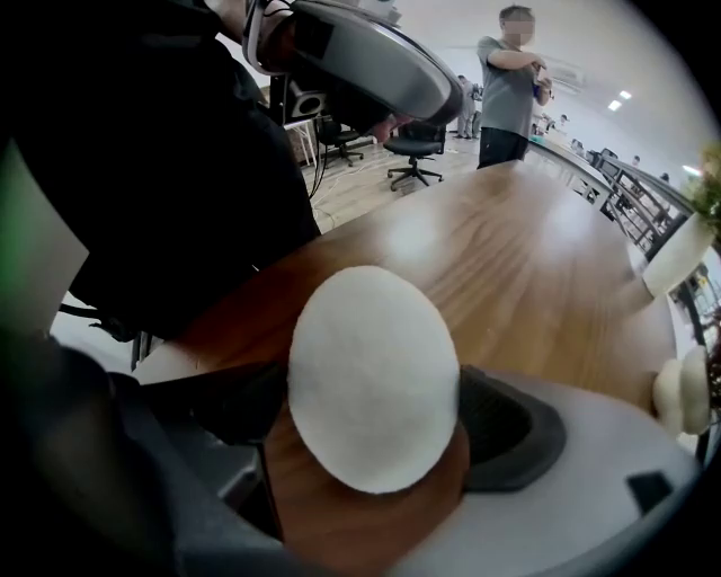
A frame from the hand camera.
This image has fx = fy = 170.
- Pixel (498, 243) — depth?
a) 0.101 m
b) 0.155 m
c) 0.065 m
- b) 0.155 m
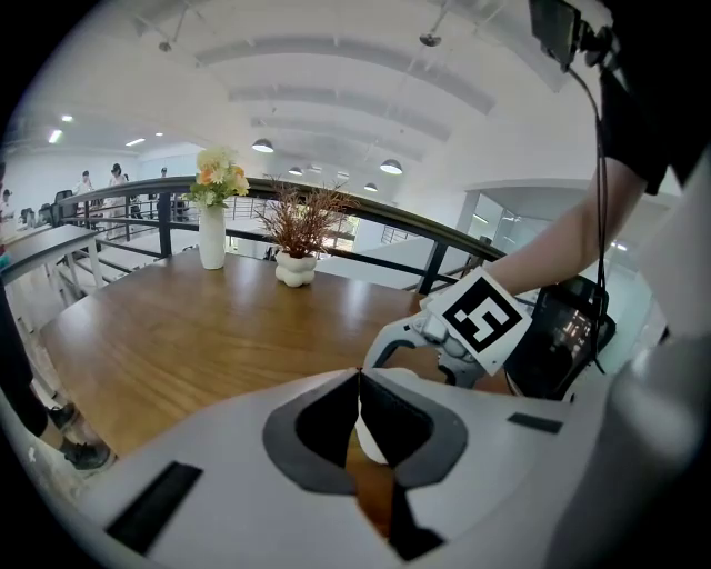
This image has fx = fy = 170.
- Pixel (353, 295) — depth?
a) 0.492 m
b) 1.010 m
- a) 0.492 m
